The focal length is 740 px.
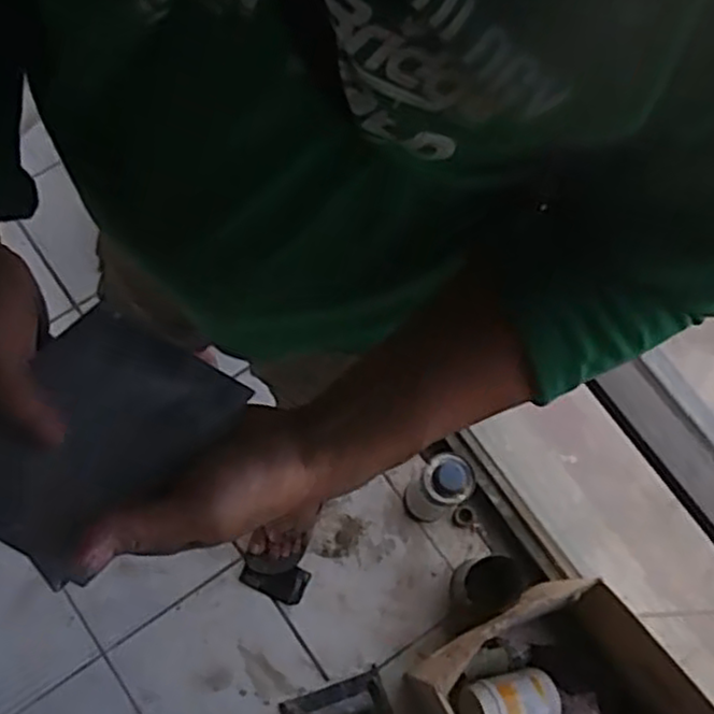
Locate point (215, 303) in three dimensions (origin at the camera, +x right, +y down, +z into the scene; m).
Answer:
(-0.095, -0.032, 0.491)

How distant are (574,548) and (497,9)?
122.7 centimetres

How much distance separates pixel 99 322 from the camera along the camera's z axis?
40.4cm

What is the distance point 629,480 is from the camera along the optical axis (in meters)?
1.63

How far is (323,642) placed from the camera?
127.5cm

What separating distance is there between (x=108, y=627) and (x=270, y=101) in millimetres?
1183

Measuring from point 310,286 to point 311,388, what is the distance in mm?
270

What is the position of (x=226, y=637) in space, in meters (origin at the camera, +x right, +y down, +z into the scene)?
(-0.235, 0.500, 1.251)

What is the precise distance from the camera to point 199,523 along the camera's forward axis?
33.6cm

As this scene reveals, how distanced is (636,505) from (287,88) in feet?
5.39

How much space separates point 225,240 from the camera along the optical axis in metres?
0.39

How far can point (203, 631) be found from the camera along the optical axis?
1.25 metres

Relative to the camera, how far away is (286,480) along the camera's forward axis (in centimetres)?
35.9

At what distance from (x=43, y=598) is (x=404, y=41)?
1.28m

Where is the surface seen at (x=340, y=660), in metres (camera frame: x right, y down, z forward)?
(-0.033, 0.544, 1.266)

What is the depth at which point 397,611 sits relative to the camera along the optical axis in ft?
4.28

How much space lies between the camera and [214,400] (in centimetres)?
39.6
